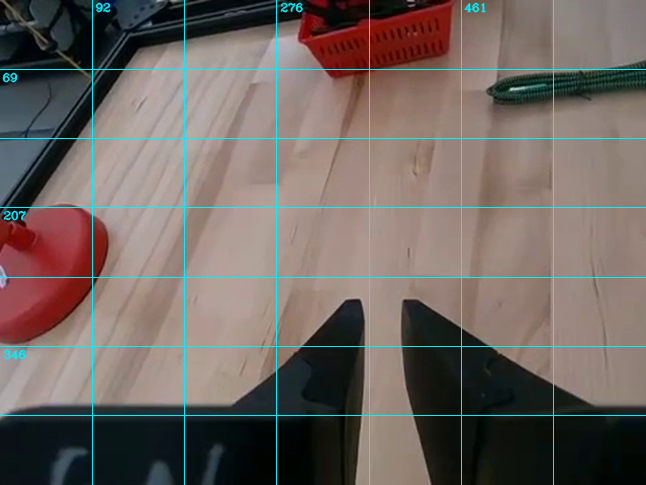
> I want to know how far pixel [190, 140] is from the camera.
19.8 inches
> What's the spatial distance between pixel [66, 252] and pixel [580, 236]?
17.6 inches
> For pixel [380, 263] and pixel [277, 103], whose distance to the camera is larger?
pixel [277, 103]
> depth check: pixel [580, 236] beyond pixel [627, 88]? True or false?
false
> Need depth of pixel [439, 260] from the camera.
12.4 inches
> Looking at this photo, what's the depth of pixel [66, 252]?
17.0 inches
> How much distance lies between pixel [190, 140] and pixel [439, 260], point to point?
12.9 inches
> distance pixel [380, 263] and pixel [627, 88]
9.6 inches
